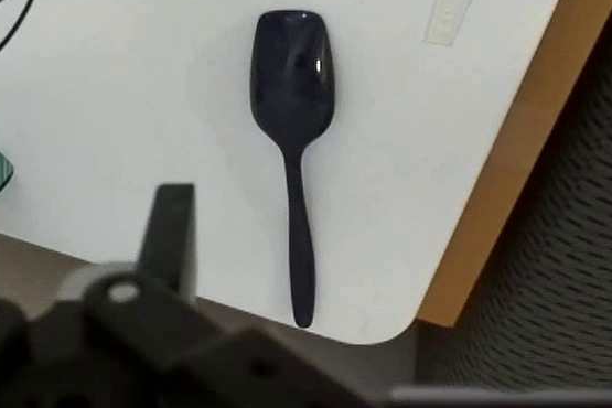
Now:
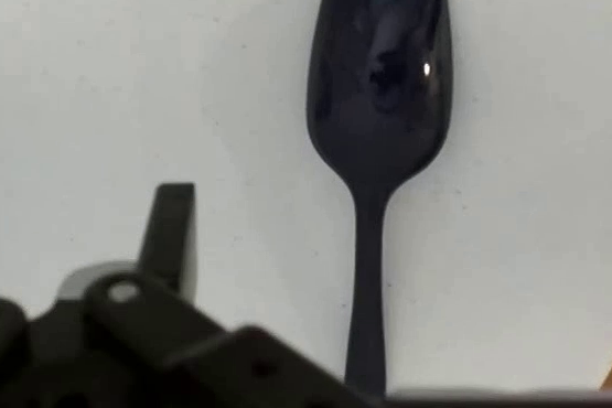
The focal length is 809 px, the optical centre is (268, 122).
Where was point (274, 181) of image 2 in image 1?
[235, 140]
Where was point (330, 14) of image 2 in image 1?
[259, 47]
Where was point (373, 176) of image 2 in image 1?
[292, 138]
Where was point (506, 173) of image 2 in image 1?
[373, 132]
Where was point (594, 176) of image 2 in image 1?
[424, 132]
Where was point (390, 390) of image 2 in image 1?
[318, 262]
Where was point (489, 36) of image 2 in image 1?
[354, 55]
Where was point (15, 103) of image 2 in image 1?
[68, 97]
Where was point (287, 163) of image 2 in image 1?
[242, 129]
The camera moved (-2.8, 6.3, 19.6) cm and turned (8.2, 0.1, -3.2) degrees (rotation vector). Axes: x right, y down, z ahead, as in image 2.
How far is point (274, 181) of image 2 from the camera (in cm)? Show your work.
Same point in image 1: (235, 140)
Lens distortion: small
Corrected for the turn = (235, 140) rotated by (-8.2, -0.1, 3.2) degrees = (229, 255)
Shift in y = 255 - 181 = 74 px
Pixels from centre = 255 - 122 = 133 px
Depth = (focal length · move down - pixels from centre · move ahead) / shift = (809 · 6.3 - 133 · 19.6) / 74 = (5096.7 - 2606.8) / 74 = 2489.9 / 74 = 33.6 cm
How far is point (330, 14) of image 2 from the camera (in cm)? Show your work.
Same point in image 1: (259, 47)
Lens distortion: small
Corrected for the turn = (259, 47) rotated by (-8.2, -0.1, 3.2) degrees = (259, 163)
Shift in y = 163 - 14 = 149 px
Pixels from centre = 163 - 122 = 41 px
Depth = (focal length · move down - pixels from centre · move ahead) / shift = (809 · 6.3 - 41 · 19.6) / 149 = (5096.7 - 803.6) / 149 = 4293.1 / 149 = 28.8 cm
